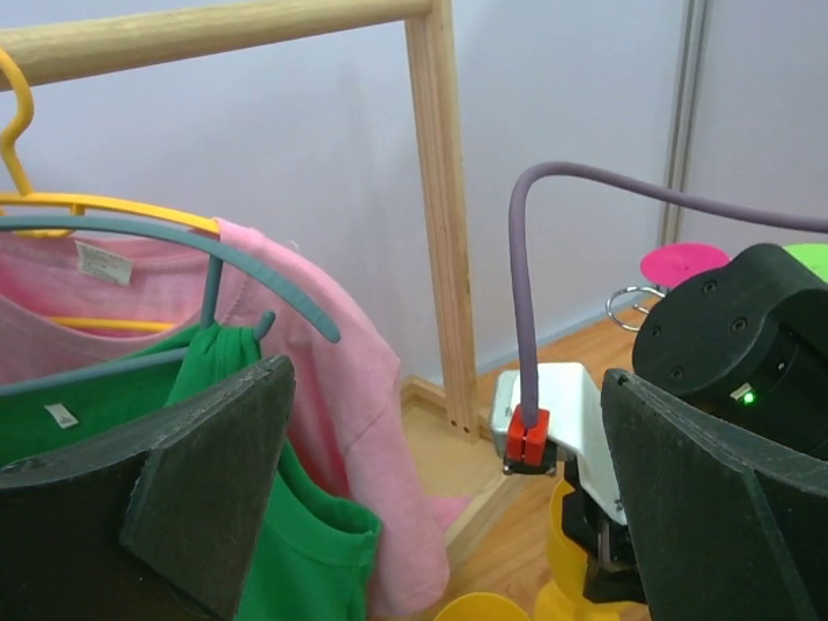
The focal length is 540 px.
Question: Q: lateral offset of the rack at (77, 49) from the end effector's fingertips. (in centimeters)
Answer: 20.5 cm to the left

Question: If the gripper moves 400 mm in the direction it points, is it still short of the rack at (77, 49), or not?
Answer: no

